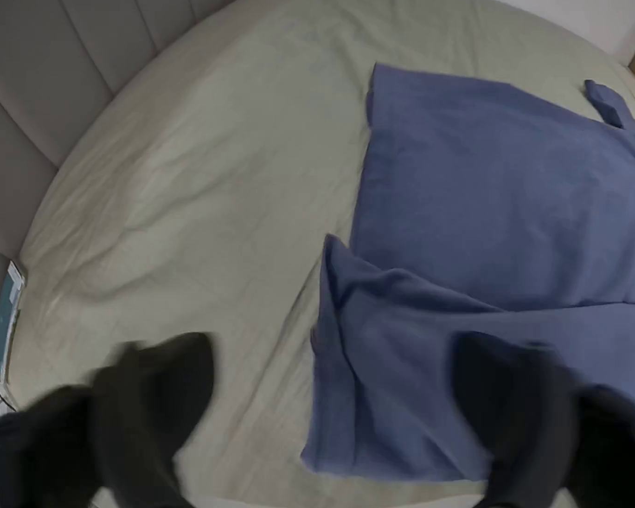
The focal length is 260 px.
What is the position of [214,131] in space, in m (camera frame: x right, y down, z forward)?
(-0.108, -0.123, 0.237)

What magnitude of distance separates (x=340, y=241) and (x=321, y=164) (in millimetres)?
72

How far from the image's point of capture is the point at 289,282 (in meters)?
0.173

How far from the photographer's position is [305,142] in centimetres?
21.7

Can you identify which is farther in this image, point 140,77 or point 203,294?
point 140,77

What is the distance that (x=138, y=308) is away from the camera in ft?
0.578

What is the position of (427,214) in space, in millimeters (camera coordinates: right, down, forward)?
(81, -28, 181)

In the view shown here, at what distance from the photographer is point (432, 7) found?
341 mm

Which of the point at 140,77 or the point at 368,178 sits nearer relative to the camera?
the point at 368,178

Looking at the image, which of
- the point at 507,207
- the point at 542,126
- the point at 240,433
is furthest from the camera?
the point at 542,126

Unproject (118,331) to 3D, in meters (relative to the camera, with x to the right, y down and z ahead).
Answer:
(-0.160, 0.067, 0.170)

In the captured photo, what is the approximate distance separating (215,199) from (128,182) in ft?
0.399

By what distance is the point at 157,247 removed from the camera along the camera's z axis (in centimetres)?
19.4

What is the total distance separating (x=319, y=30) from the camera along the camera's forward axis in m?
0.306

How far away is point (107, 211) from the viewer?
0.216 m

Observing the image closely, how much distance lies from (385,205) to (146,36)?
22.19 inches

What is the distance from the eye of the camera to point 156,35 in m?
0.343

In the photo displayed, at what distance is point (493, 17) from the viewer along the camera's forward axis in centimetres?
33.1

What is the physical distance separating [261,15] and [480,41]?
41.9 centimetres

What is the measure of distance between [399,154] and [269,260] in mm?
135

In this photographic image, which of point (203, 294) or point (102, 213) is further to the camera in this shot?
point (102, 213)

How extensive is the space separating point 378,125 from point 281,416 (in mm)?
241

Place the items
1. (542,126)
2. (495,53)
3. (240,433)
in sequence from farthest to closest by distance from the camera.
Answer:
1. (495,53)
2. (542,126)
3. (240,433)
